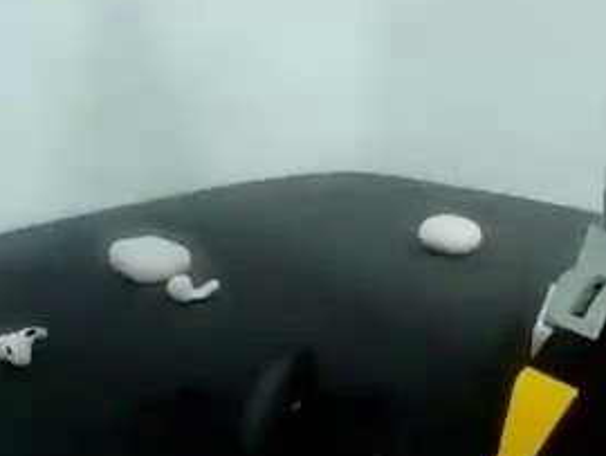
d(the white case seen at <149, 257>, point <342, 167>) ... 27 inches.
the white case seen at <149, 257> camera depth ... 12 inches.
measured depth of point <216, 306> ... 10 inches.
